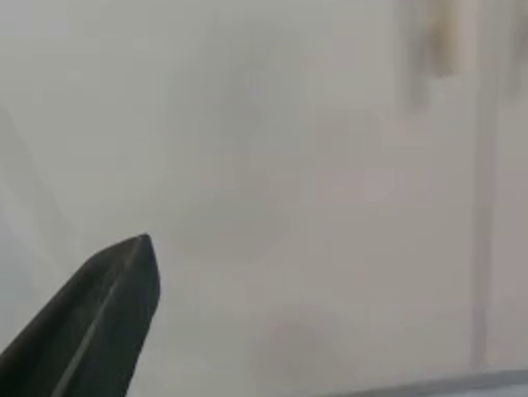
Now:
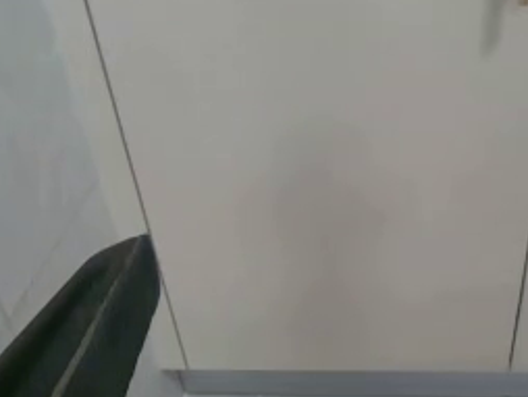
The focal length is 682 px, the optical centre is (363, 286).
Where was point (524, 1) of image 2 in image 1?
[445, 66]
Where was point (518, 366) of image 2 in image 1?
[488, 366]
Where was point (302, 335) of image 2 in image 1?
[273, 375]
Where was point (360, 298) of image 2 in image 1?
[324, 337]
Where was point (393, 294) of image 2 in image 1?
[356, 329]
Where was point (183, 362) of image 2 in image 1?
out of view
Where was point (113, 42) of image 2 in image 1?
[31, 156]
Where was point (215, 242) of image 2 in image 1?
[172, 311]
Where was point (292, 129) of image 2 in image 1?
[230, 207]
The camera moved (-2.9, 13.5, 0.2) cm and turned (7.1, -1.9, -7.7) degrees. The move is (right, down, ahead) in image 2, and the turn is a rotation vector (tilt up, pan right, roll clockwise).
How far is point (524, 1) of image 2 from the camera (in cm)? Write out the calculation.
In image 1: (445, 66)
Lens distortion: small
With the camera's turn undone = (445, 66) rotated by (-7.1, 1.9, 7.7) degrees = (488, 169)
Shift in y = 169 - 1 = 168 px
Pixels from centre = 169 - 286 = -117 px
Depth = (focal length * move down - pixels from centre * move ahead) / shift = (682 * 13.5 - (-117) * 0.2) / 168 = (9207 - (-23.4)) / 168 = 9230.4 / 168 = 54.9 cm
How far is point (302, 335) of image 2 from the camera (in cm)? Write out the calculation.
In image 1: (273, 375)
Lens distortion: small
With the camera's turn undone = (273, 375) rotated by (-7.1, 1.9, 7.7) degrees = (277, 450)
Shift in y = 450 - 335 = 115 px
Pixels from centre = 450 - 286 = 164 px
Depth = (focal length * move down - pixels from centre * move ahead) / shift = (682 * 13.5 - 164 * 0.2) / 115 = (9207 - 32.8) / 115 = 9174.2 / 115 = 79.8 cm
